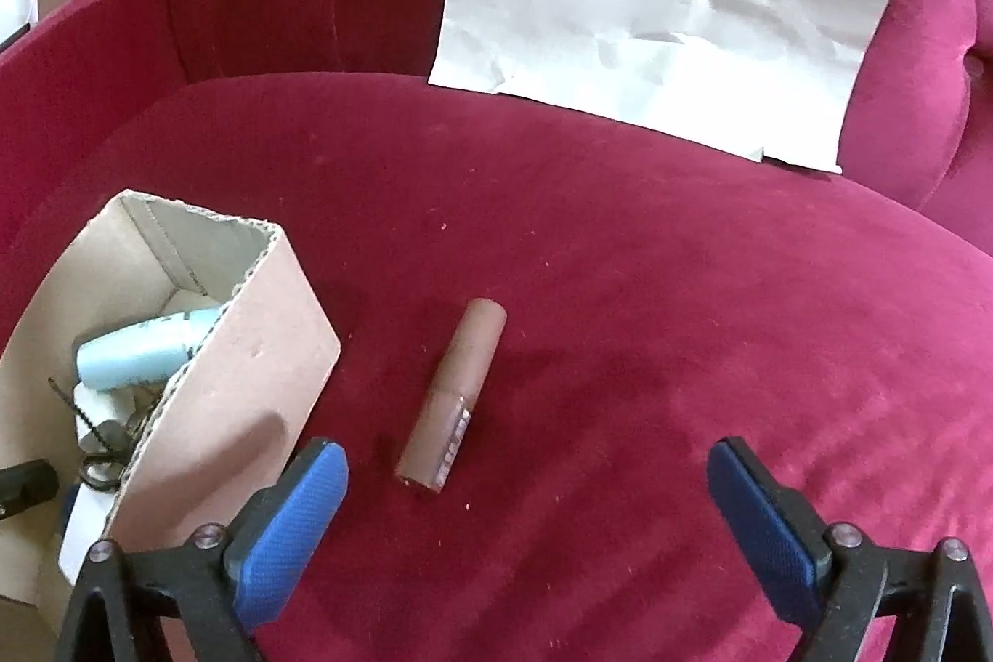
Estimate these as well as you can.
Can you tell whether the brown tube is broader than 40 millimetres? Yes or no? -> No
Need depth of the brown tube from the camera. [millimeters] -> 147 millimetres
